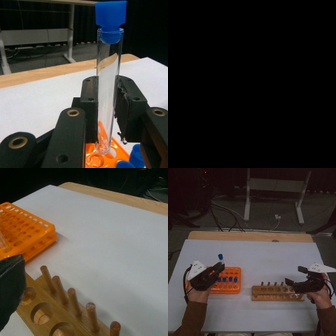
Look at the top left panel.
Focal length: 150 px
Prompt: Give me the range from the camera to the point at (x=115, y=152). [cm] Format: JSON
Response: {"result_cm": 20.4}

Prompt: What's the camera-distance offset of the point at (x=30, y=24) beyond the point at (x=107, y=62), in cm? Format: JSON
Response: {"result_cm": 180.5}

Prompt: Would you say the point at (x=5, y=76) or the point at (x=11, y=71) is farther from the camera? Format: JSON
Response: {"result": "point at (x=11, y=71)"}

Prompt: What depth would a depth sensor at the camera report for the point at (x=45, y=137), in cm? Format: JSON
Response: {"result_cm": 6.9}

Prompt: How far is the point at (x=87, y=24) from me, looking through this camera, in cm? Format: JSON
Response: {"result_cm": 240.5}

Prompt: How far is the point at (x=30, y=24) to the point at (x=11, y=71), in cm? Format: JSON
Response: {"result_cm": 65.6}

